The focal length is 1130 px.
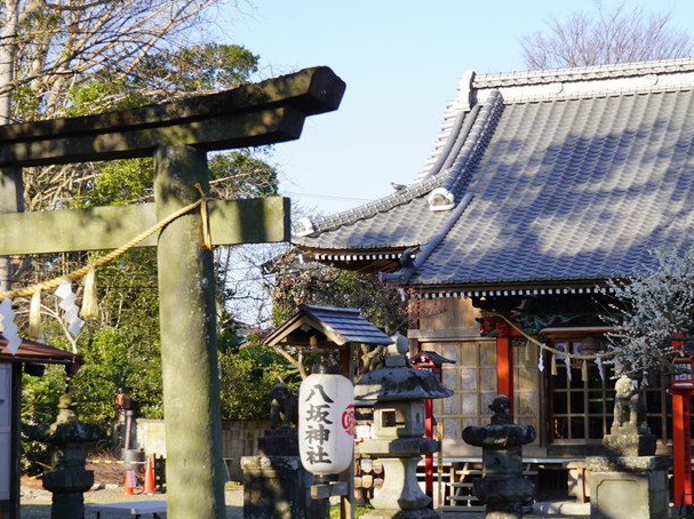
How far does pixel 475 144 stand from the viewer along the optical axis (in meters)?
21.3

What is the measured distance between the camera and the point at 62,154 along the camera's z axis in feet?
25.0

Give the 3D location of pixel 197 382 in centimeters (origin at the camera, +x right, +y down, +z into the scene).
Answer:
(-92, 76, 698)

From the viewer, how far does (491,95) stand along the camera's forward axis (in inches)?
890

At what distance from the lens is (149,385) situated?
2492 centimetres

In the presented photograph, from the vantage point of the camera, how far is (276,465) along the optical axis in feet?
45.1

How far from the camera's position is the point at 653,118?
2108 cm

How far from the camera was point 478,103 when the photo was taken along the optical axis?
22.6m

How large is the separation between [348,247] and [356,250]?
159 mm

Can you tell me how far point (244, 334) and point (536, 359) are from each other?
15334mm

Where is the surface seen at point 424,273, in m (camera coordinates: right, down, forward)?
(1.19, 0.22, 17.26)

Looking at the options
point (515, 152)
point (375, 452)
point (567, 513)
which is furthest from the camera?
point (515, 152)

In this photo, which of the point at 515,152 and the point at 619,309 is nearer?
the point at 619,309

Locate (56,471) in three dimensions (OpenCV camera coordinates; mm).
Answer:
(-2989, 2186, 11666)

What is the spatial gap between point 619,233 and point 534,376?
103 inches

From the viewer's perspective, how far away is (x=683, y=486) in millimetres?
16017

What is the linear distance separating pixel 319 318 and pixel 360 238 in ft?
11.9

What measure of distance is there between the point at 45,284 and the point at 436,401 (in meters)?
11.3

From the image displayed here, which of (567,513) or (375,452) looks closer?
(375,452)

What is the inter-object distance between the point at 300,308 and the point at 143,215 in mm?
8452

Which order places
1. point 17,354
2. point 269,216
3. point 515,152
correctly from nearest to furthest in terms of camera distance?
point 269,216
point 17,354
point 515,152

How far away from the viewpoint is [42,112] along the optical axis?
19.4 m

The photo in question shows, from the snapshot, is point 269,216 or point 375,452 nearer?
point 269,216
